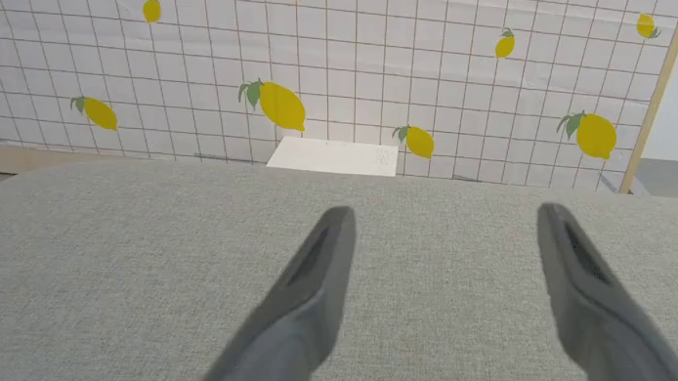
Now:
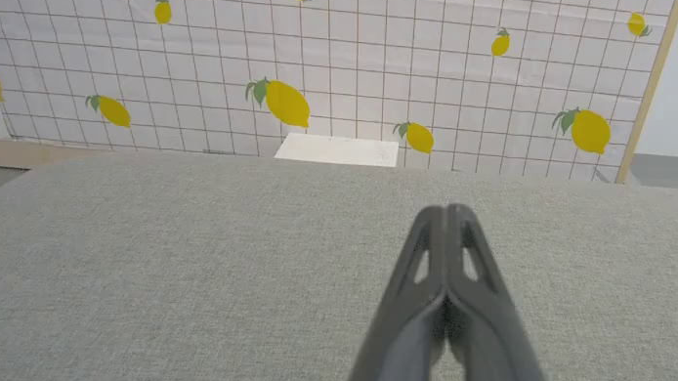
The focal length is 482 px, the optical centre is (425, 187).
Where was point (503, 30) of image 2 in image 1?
[508, 31]
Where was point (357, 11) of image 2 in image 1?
[355, 10]
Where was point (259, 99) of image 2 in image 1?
[252, 101]
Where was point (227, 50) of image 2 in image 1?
[219, 50]
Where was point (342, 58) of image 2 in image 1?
[340, 59]
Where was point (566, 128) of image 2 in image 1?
[571, 132]
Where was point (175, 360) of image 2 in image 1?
out of view
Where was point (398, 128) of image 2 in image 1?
[397, 132]
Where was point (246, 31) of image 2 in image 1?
[240, 31]
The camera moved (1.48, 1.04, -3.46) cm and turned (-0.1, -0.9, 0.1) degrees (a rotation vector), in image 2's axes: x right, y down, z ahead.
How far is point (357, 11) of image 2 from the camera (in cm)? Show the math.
In image 1: (355, 10)
Lens distortion: small
Without the rotation = (355, 10) rotated by (0.1, 0.9, -0.1) degrees = (362, 10)
Shift in x = 362 − 357 = 5 px, too small to triangulate
Estimated depth ≈ 84.0 cm
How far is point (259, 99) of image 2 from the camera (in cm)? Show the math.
In image 1: (252, 101)
Lens distortion: small
Without the rotation = (252, 101) rotated by (0.1, 0.9, -0.1) degrees = (260, 101)
Shift in y = 101 − 99 = 2 px, too small to triangulate
Estimated depth ≈ 92.9 cm
